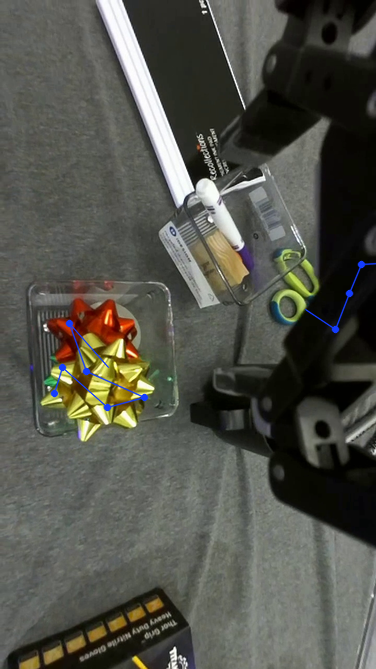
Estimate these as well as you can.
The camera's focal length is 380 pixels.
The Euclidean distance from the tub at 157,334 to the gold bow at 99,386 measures 8.2 cm.
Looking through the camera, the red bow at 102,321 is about 27.1 cm away.
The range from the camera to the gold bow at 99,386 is 24.3 cm.
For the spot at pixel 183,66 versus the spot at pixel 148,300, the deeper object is the spot at pixel 183,66.
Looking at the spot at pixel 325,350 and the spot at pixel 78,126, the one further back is the spot at pixel 78,126.
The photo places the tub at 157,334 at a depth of 31.1 cm.
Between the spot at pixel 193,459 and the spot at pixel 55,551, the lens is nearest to the spot at pixel 55,551.
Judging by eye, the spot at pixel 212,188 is 29.9 cm from the camera.
